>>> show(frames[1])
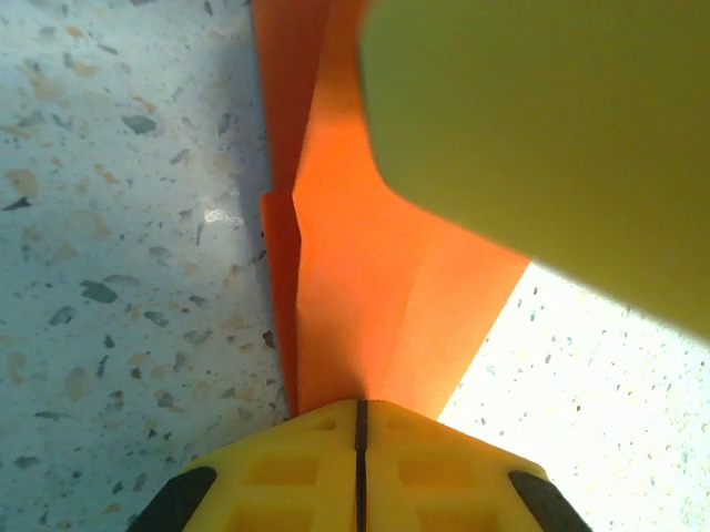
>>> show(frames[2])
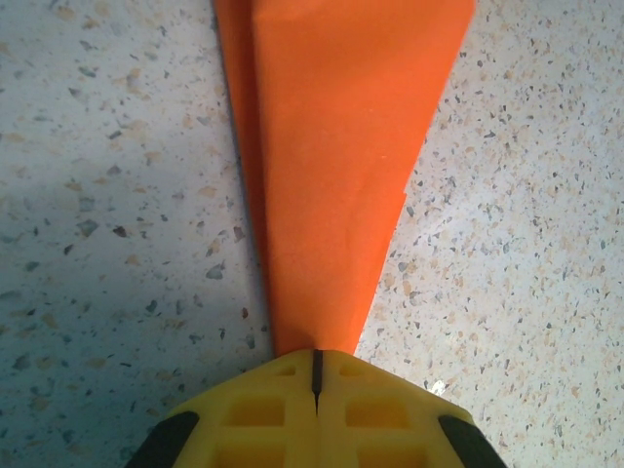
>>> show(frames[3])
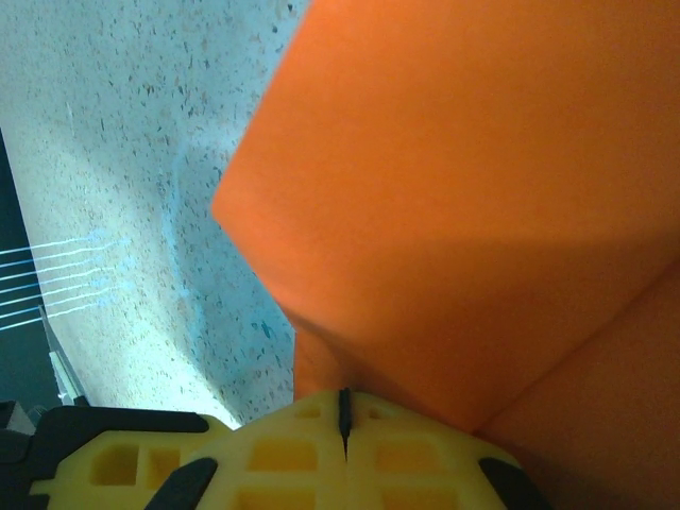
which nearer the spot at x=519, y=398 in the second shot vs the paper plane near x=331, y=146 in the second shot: The paper plane near x=331, y=146 in the second shot
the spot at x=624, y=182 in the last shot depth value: 1.8 inches
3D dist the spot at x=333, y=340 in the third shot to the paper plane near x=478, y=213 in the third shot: 1.8 inches
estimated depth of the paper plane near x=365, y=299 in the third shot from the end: 3.4 inches
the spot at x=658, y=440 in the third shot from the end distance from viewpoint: 6.7 inches
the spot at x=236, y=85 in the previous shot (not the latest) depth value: 3.3 inches
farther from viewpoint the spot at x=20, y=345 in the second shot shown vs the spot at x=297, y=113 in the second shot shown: The spot at x=297, y=113 in the second shot shown
